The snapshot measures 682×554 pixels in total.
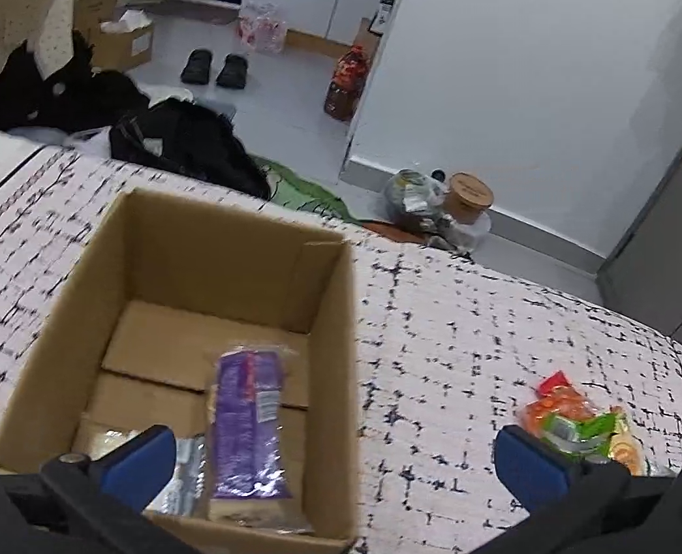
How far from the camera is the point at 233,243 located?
0.322m

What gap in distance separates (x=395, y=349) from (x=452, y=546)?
0.536 feet

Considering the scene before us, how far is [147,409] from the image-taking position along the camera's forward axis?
0.287 m

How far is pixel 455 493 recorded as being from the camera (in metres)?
0.304

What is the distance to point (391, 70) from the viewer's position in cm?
127.1

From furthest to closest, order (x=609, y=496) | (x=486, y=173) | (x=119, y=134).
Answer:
1. (x=486, y=173)
2. (x=119, y=134)
3. (x=609, y=496)

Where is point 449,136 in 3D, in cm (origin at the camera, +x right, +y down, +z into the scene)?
(31.6, -41.4, 136.3)

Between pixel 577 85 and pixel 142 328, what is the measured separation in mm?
1303

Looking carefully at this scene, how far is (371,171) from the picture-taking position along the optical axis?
1448 millimetres

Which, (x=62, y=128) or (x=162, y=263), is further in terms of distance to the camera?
(x=62, y=128)

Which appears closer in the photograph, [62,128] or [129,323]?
[129,323]

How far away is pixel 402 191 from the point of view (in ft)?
4.254

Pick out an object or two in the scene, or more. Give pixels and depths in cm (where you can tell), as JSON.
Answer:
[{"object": "open brown cardboard box", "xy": [342, 374], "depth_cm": 24.7}, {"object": "purple plastic-wrapped snack bar", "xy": [247, 427], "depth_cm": 26.1}, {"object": "silvery foil packet", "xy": [185, 476]}]

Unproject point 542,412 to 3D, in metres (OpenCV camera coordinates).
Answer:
(0.155, 0.101, 0.338)

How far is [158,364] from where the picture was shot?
313mm

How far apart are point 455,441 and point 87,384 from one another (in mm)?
258

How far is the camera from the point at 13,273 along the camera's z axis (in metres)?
0.338

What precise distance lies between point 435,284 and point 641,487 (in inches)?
14.66
